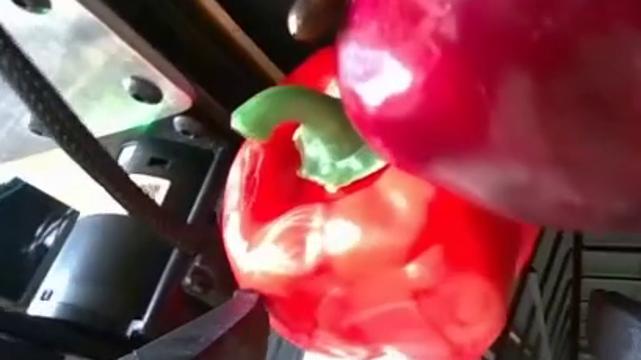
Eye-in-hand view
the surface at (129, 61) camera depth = 0.138 meters
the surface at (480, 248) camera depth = 0.093 meters
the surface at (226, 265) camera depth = 0.135 meters
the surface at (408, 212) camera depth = 0.094 meters
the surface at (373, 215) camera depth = 0.097 meters
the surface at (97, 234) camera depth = 0.141 meters
